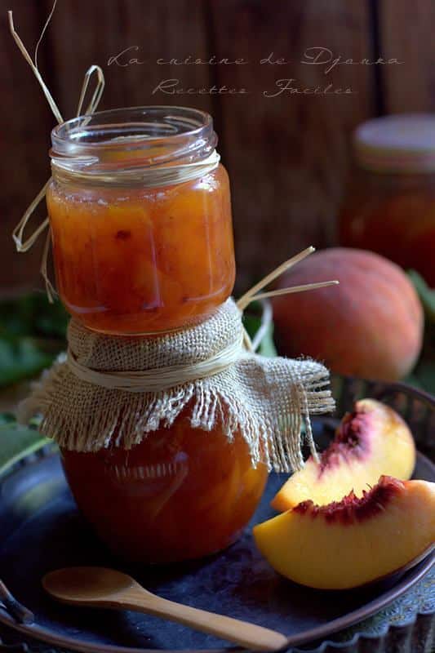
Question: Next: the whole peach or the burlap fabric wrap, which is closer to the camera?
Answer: burlap fabric wrap

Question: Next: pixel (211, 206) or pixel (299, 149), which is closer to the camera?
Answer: pixel (211, 206)

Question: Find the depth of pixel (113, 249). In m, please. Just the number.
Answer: 0.430

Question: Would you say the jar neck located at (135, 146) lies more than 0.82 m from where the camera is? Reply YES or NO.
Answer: NO

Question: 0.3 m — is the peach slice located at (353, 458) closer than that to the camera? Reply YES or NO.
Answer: NO

